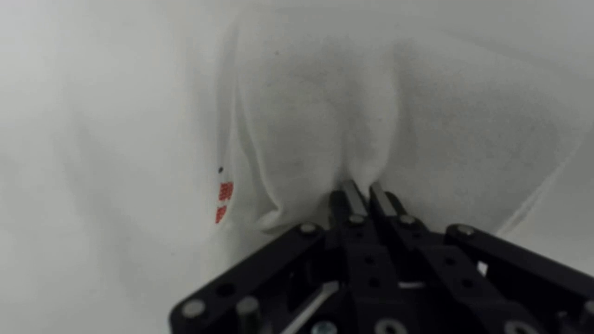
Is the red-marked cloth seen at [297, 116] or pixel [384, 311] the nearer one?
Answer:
pixel [384, 311]
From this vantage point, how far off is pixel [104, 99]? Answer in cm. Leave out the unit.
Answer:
18
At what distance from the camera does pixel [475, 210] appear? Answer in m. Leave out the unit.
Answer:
0.16
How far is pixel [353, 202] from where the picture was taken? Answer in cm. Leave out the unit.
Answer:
15
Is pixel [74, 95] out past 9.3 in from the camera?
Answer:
No.
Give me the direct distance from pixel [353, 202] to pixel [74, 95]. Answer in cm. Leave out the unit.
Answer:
16
